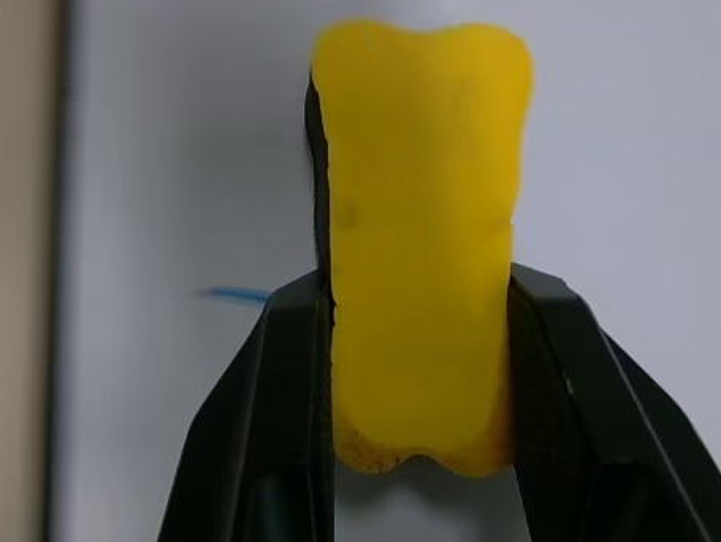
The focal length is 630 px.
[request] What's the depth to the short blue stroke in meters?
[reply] The camera is 0.108 m from the short blue stroke.
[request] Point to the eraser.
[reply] (422, 282)
